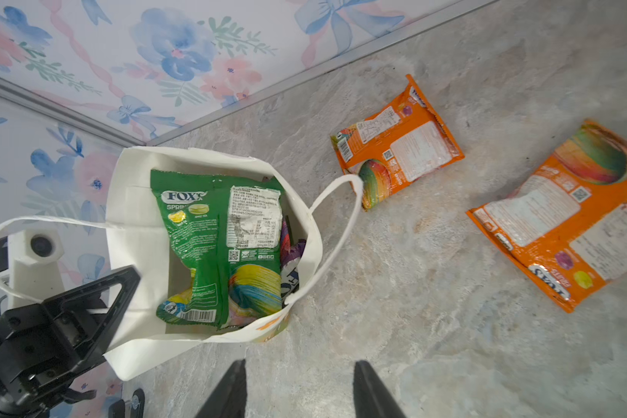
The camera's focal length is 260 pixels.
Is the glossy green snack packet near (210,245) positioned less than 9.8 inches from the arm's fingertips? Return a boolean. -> true
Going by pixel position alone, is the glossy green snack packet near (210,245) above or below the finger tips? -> above
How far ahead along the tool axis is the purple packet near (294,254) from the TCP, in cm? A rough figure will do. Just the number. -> 17
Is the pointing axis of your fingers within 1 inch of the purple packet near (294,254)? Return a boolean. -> false
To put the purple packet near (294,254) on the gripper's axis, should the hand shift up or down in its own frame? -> down
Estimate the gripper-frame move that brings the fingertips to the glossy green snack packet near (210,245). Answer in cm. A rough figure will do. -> 8 to the left, then 3 down, then 15 forward
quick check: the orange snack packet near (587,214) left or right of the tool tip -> right
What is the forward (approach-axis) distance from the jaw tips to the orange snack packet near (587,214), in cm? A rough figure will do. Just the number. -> 17
